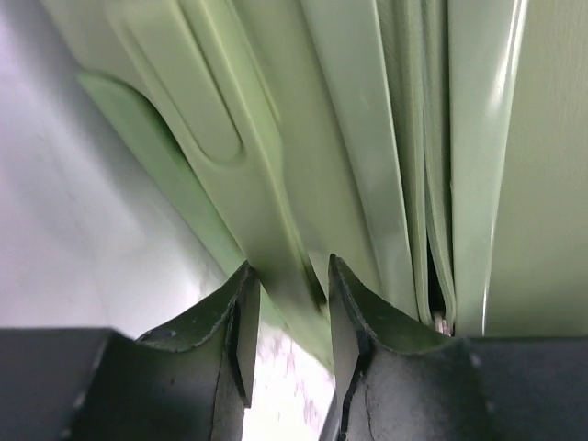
the raised green ridge at <266, 211> or the spot at pixel <356, 254> farther away: The spot at pixel <356, 254>
the spot at pixel <301, 226> depth (from camera): 134 millimeters
the spot at pixel <154, 98> depth (from camera): 93 millimeters
camera depth of the spot at pixel <549, 254>: 154 millimeters
the spot at pixel <329, 255> distance to camera: 142 millimeters
the spot at pixel <241, 60> distance from lens: 89 millimeters
lens-to-spot at pixel <69, 244> distance: 131 millimeters
